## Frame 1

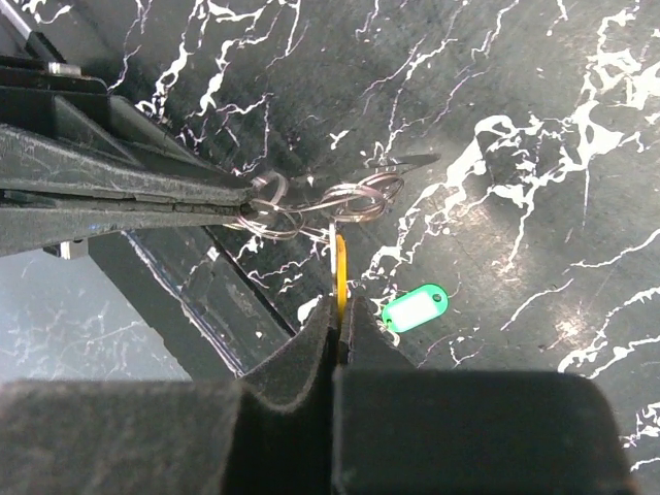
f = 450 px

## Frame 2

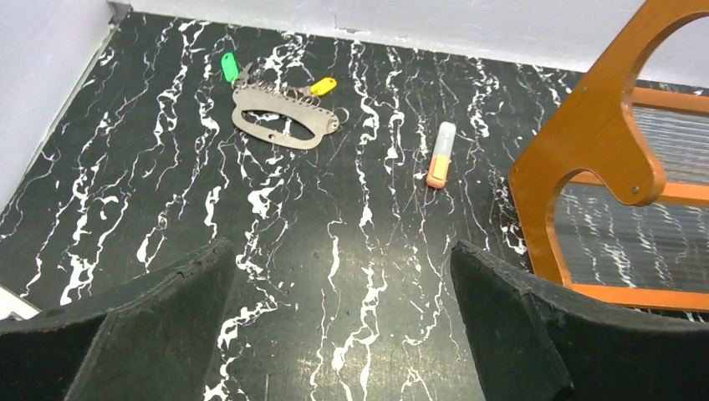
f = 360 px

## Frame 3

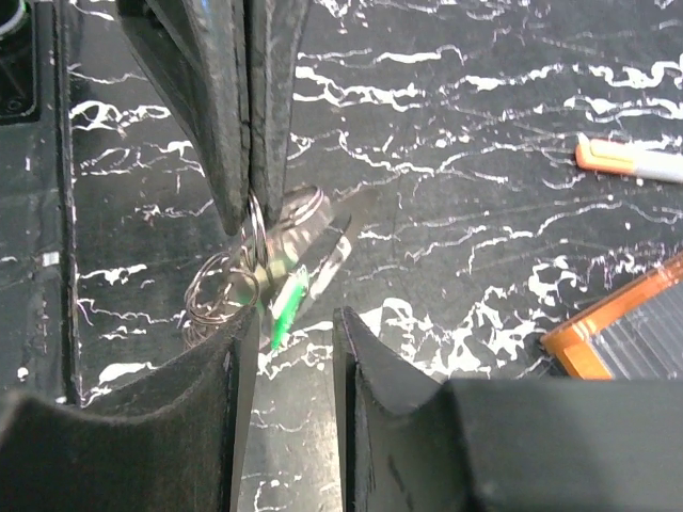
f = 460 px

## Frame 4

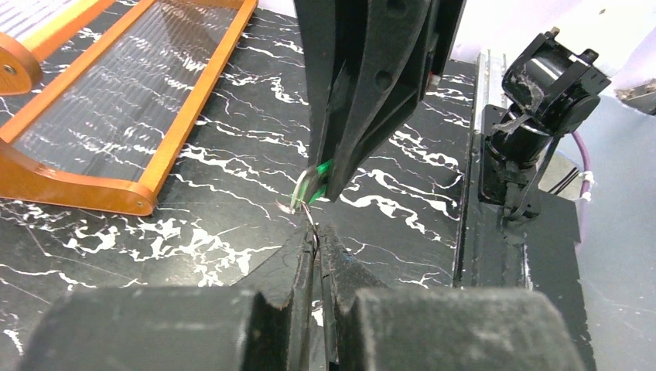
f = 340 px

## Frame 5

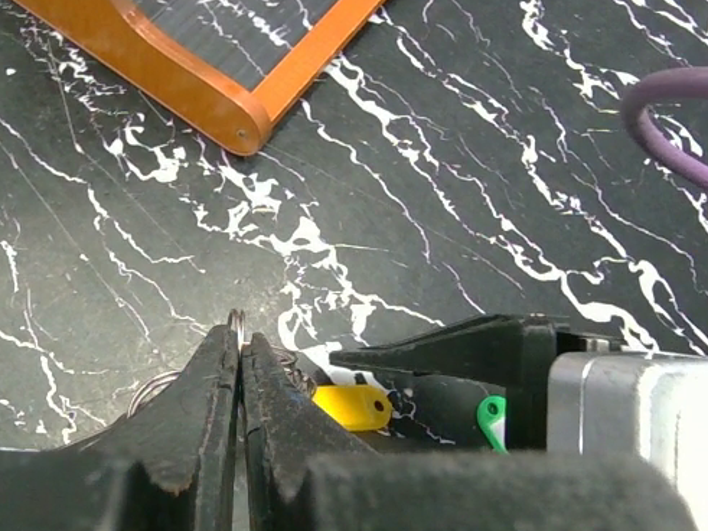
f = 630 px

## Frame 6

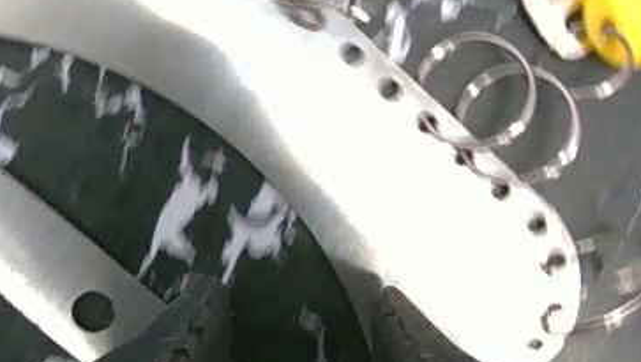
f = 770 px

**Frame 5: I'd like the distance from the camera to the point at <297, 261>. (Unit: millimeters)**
328 mm

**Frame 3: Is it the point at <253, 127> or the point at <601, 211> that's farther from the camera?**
the point at <601, 211>

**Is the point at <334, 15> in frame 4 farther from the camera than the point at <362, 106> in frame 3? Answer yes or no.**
no

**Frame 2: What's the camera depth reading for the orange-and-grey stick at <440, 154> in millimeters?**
479 mm

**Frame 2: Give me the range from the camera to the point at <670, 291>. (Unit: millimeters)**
407 mm

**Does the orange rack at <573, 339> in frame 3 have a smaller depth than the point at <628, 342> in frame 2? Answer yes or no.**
no

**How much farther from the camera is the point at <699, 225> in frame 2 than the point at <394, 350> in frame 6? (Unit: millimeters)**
385 mm

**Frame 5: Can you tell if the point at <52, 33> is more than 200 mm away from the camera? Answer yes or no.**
yes

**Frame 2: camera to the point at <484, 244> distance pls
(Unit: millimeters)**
430 mm

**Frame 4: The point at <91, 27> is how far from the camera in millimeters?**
540 mm

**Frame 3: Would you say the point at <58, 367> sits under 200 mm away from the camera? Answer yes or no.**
no

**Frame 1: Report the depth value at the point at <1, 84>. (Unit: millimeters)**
158 mm

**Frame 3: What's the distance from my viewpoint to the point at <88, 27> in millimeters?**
374 mm

